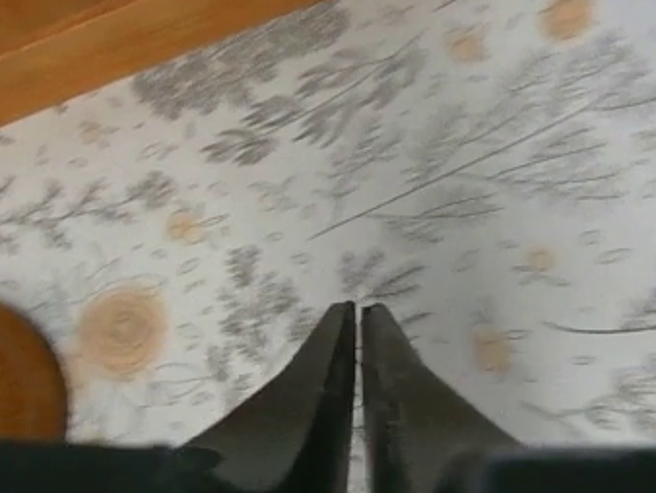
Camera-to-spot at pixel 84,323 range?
It's roughly 0.34 metres from the lens.
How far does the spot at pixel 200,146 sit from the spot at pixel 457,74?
About 0.12 metres, straight-line.
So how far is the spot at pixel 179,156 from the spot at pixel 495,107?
The distance is about 0.14 metres.
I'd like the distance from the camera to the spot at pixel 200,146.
0.34 metres.
